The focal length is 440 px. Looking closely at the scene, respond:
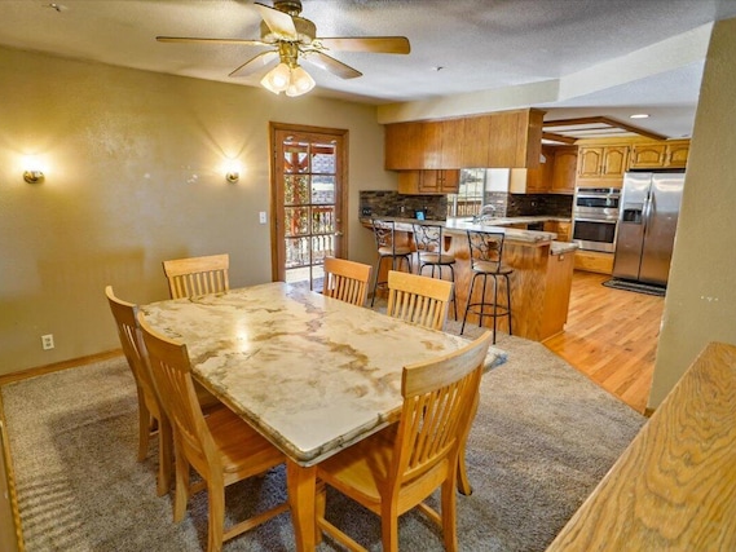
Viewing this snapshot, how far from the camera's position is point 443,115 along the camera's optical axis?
4.72 metres

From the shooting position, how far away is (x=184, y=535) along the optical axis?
6.04 ft

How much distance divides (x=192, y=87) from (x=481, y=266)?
3.01 meters

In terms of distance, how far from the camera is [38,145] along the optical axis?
315cm

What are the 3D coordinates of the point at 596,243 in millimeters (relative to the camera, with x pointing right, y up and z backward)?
(3631, 514, -6947)

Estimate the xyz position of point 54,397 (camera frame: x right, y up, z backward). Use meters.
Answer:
(-2.13, -0.83, -2.98)

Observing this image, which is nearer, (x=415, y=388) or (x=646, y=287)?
(x=415, y=388)

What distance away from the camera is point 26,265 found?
322 cm

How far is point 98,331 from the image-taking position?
3641 mm

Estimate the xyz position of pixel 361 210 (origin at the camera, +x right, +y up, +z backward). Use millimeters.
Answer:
(-79, 797, -5281)

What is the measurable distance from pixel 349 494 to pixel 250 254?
10.6 feet

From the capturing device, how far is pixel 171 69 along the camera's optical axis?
348 centimetres

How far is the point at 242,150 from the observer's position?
417 cm

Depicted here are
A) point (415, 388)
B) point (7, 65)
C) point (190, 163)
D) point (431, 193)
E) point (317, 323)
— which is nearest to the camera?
point (415, 388)

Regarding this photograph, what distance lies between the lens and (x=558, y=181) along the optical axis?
7728 millimetres

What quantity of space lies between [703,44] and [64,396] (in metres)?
4.50

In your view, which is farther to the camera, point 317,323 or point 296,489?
point 317,323

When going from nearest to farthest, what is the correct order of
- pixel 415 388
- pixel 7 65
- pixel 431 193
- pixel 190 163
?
pixel 415 388
pixel 7 65
pixel 190 163
pixel 431 193

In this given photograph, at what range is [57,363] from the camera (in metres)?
3.47

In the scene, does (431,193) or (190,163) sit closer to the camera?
(190,163)

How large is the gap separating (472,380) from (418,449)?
0.29m

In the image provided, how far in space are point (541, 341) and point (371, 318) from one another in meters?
2.48

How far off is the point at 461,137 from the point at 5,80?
3925 mm
